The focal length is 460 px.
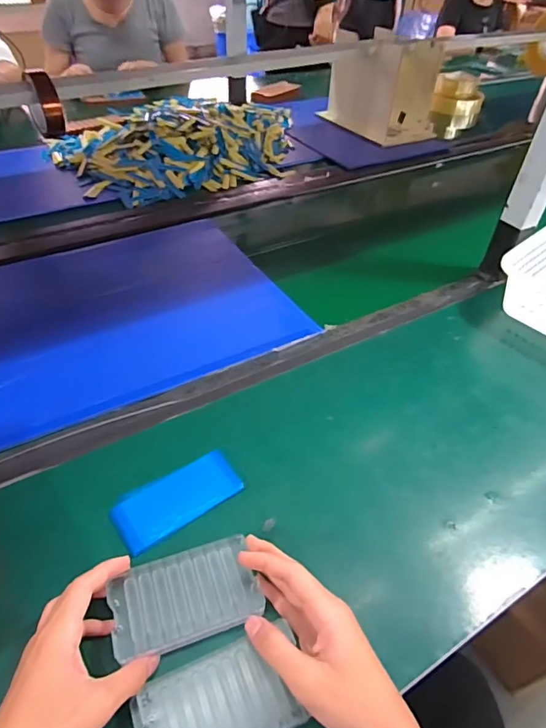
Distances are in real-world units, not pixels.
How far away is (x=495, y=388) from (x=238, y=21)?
1.118m

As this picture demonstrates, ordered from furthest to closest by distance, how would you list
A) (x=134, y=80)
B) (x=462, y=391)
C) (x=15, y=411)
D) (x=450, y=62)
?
(x=450, y=62) > (x=134, y=80) > (x=462, y=391) > (x=15, y=411)

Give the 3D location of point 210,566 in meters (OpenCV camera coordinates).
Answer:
(-0.054, 0.176, 0.388)

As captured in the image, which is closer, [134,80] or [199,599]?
[199,599]

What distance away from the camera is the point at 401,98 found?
1303 mm

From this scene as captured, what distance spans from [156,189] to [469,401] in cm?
74.3

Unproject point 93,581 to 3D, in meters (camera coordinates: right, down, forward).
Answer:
(-0.137, 0.167, 0.342)

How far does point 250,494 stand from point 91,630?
0.183 m

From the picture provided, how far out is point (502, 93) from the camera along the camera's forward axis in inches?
71.17

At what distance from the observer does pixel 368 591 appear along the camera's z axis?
408 mm

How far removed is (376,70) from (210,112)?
0.436m

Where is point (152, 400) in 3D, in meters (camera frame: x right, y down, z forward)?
(-0.146, 0.046, 0.555)

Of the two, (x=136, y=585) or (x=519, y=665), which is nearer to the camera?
(x=136, y=585)

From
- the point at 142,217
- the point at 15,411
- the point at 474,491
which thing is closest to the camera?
the point at 474,491

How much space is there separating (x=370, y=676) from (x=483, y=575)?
0.555 ft

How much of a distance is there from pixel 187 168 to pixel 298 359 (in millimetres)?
618

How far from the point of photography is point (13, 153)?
3.617 feet

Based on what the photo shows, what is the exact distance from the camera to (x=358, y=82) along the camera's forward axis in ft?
4.115

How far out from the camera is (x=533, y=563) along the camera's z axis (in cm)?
42.8

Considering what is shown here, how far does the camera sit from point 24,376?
582mm

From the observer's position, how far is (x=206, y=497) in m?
0.460

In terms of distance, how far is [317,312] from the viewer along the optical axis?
3.196 feet

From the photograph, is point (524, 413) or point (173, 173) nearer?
point (524, 413)
